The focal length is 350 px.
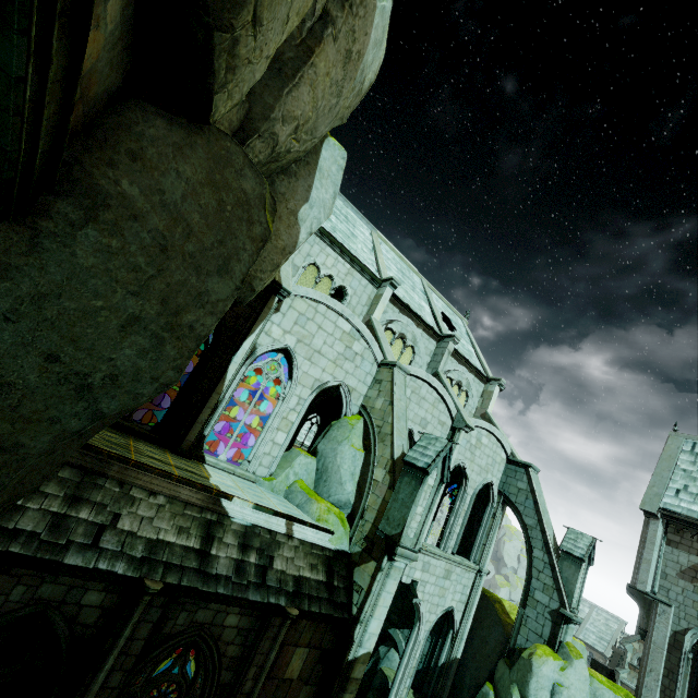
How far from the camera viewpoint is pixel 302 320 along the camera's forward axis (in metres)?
13.4

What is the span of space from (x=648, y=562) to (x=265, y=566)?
67.9 feet

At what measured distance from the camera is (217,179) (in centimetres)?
510

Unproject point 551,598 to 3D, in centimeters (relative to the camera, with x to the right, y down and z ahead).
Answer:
(941, 1159, 1623)

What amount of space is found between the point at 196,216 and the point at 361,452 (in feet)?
34.3

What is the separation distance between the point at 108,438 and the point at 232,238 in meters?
6.56

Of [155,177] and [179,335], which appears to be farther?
[179,335]

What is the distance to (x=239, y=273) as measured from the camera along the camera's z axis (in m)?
5.89

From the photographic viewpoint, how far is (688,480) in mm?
19438

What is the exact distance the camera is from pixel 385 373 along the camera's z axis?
14820 millimetres

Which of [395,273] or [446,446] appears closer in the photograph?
[446,446]

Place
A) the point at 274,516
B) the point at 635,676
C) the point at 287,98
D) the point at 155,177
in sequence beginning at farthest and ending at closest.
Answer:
1. the point at 635,676
2. the point at 274,516
3. the point at 287,98
4. the point at 155,177

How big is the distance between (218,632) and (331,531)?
395 cm

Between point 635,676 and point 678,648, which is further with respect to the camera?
point 635,676

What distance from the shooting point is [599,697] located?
1488 cm

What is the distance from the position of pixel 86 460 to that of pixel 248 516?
409 centimetres

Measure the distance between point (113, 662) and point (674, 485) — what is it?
26156 mm

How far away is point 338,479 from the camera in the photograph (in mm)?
12633

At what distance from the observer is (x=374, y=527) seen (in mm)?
11039

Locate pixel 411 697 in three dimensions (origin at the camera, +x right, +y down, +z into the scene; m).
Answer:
(3.14, 17.46, 17.48)

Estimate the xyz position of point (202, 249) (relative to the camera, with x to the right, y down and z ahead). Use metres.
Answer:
(-2.14, -1.46, 5.09)

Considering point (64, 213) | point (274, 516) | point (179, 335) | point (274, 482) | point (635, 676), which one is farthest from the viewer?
point (635, 676)

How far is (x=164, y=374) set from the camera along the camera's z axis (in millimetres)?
5277
